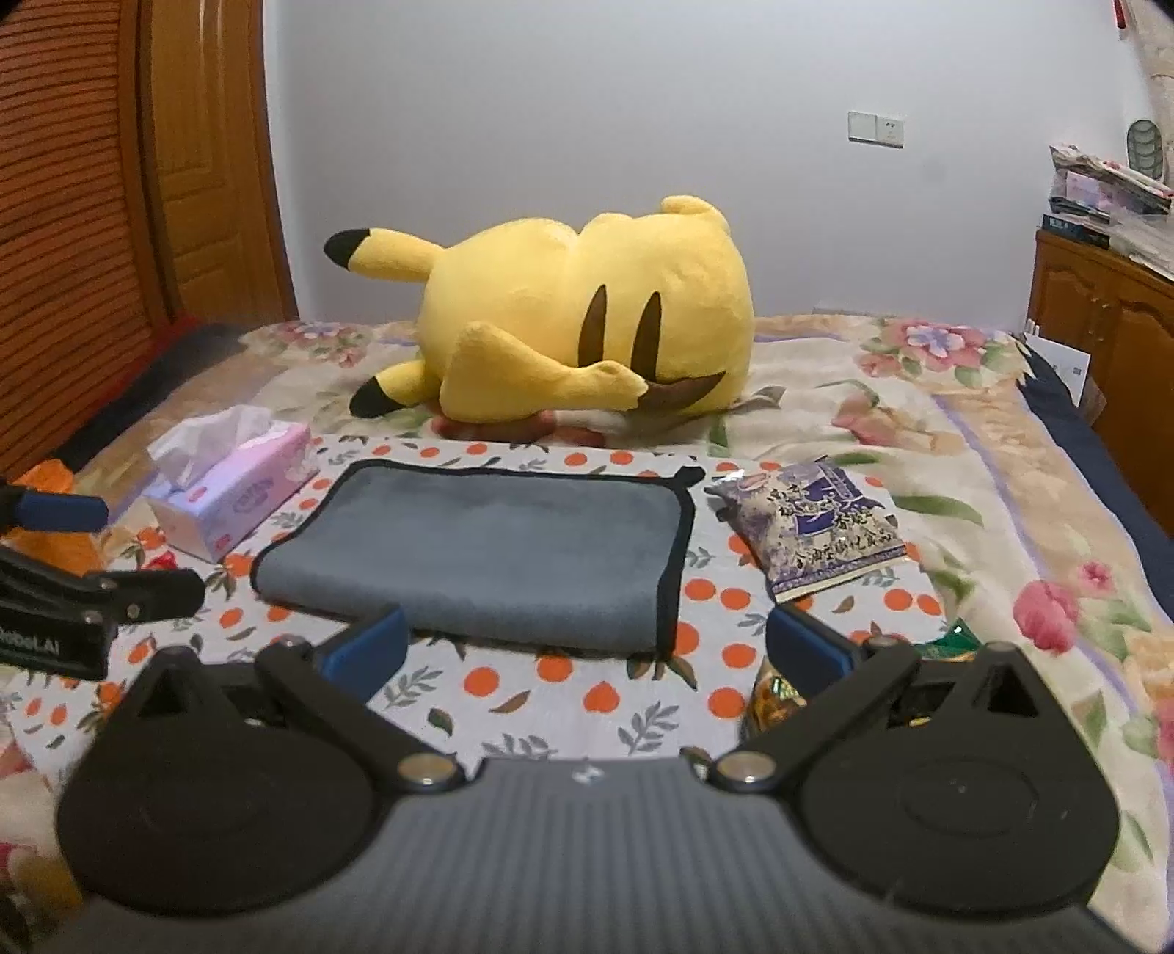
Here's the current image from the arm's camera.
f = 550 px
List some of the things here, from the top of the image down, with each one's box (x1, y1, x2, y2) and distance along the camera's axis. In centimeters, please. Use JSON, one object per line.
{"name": "white wall switch", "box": [847, 111, 878, 142], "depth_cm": 114.8}
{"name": "white wall switch", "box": [875, 117, 904, 148], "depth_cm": 113.1}
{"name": "yellow Pikachu plush toy", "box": [324, 196, 754, 423], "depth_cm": 54.1}
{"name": "pink tissue box", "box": [143, 422, 317, 562], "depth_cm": 36.0}
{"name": "gray cloth", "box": [252, 461, 703, 655], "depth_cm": 35.4}

